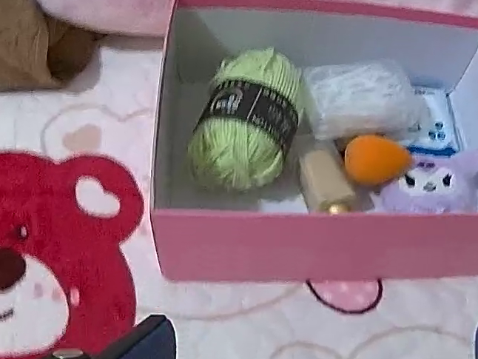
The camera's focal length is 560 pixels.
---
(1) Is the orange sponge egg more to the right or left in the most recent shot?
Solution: right
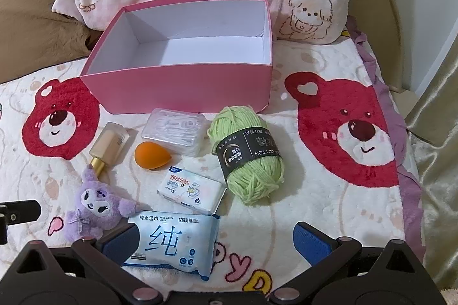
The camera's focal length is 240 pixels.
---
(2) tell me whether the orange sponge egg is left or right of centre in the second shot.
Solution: left
